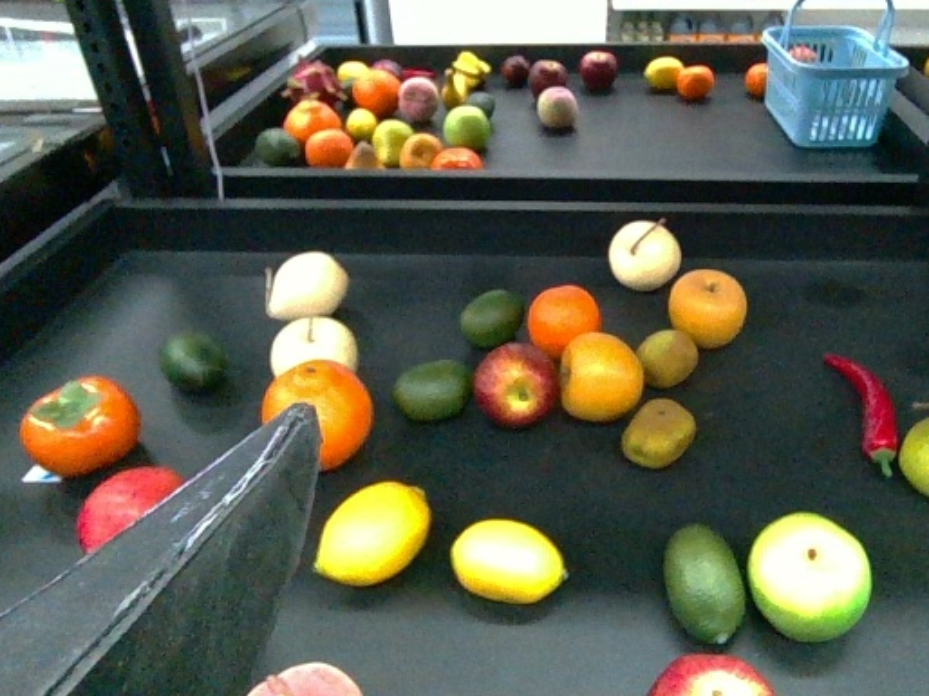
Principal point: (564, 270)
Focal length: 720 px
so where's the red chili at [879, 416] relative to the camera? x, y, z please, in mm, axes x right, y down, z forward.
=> (294, 136, 670)
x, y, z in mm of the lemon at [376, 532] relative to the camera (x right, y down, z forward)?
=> (-140, 194, 533)
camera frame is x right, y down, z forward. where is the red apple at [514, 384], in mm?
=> (-47, 106, 676)
